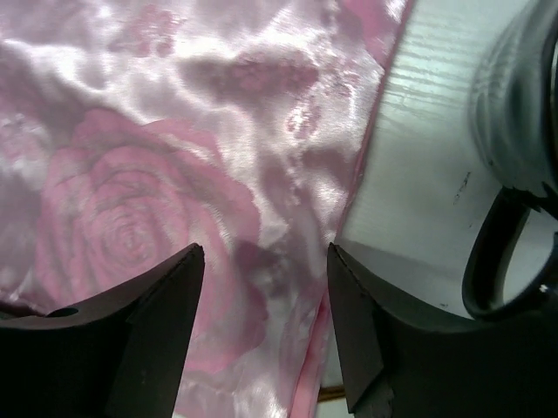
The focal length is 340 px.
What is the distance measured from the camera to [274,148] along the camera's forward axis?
0.159m

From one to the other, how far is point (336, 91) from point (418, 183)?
0.175 feet

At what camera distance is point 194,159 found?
173 millimetres

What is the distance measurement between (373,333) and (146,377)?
59 millimetres

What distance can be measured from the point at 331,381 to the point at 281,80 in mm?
157

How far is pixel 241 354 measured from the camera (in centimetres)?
19.1

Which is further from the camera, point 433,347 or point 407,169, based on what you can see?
point 407,169

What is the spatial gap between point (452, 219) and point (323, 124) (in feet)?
0.232

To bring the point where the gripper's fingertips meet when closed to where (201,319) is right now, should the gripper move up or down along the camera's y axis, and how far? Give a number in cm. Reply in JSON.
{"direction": "down", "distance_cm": 4.3}

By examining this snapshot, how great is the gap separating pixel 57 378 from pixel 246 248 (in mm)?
121

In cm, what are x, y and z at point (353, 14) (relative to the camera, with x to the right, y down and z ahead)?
(3.0, -8.0, 13.6)

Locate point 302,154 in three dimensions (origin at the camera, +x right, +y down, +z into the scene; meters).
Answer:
(0.010, -0.027, 0.156)

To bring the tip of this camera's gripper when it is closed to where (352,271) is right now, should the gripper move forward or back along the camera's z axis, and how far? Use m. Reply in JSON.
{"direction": "back", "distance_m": 0.040}

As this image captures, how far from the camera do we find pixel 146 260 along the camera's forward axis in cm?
19.8

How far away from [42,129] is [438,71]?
0.214 metres

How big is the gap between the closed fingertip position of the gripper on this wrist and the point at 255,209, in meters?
0.028

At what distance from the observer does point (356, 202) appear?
0.523 feet

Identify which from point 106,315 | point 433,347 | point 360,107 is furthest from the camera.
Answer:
point 360,107

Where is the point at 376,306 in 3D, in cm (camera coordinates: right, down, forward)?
(2.3, 2.2, 8.2)

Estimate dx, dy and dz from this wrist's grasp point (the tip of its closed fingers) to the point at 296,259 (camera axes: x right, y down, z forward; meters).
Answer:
(0.015, 0.006, 0.019)

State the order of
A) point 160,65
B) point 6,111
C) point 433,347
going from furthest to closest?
1. point 6,111
2. point 160,65
3. point 433,347

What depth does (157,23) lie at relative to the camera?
0.163 metres

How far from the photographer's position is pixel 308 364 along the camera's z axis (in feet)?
0.597

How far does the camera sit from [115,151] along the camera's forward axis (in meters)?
0.188

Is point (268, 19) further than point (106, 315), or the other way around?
point (268, 19)

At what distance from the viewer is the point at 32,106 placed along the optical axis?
0.197 m
